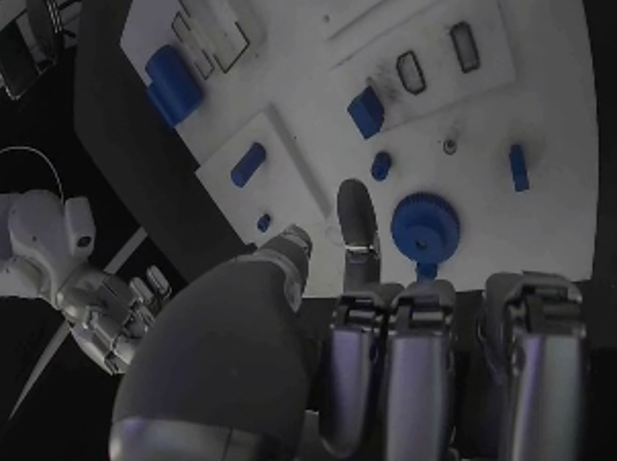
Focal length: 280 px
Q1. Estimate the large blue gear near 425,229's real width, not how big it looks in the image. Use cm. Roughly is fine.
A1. About 6 cm.

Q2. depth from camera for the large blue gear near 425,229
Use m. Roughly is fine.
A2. About 0.22 m.

